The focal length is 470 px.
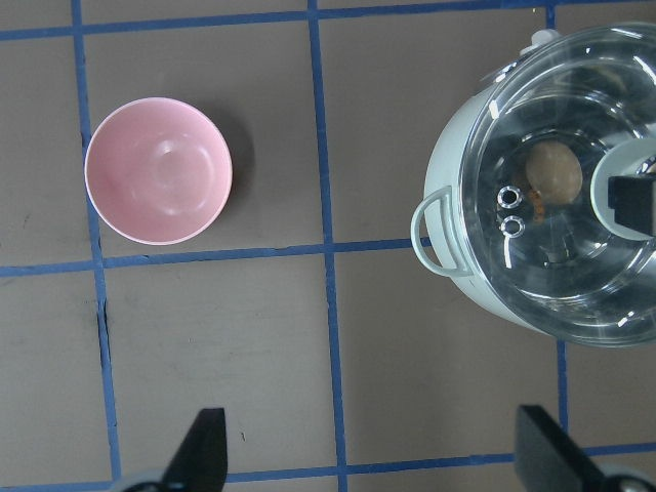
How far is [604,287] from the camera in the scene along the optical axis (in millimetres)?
427

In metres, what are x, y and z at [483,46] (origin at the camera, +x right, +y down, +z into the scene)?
(0.155, -0.204, 0.486)

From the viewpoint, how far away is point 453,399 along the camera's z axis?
503 millimetres

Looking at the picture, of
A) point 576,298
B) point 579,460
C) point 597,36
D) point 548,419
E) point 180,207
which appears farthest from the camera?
point 180,207

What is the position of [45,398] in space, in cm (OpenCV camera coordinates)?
(-30.4, 16.2, 50.0)

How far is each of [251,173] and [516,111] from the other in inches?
10.20

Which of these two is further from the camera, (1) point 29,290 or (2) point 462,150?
(1) point 29,290

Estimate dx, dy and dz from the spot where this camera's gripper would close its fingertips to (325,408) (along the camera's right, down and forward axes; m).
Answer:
(-0.019, 0.115, 0.342)

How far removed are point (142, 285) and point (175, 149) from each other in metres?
0.146

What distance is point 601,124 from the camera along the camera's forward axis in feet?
1.431

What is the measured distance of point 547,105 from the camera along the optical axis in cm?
42.0

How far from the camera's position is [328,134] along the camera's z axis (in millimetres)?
489

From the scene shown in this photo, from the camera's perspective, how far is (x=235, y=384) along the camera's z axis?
1.643 ft

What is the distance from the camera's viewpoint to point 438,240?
417mm

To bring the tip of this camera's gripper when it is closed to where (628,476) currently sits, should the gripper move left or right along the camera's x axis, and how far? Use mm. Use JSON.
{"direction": "right", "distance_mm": 54}

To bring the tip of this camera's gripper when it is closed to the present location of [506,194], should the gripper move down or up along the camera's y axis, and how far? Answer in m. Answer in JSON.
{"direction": "up", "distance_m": 0.105}

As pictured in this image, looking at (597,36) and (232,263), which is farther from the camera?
(232,263)

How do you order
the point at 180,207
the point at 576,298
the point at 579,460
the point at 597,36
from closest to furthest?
the point at 579,460 < the point at 597,36 < the point at 576,298 < the point at 180,207

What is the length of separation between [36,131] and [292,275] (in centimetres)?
30.2

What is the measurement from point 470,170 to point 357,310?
20.2cm

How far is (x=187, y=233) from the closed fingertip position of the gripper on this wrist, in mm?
332

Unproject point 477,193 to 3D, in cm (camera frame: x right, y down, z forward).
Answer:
(11.2, -4.0, 36.7)

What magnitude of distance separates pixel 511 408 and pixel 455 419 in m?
0.061

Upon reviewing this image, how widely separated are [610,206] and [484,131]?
0.103 meters

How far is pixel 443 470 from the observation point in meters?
0.507

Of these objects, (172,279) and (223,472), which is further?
(172,279)

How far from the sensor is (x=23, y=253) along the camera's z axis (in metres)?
0.492
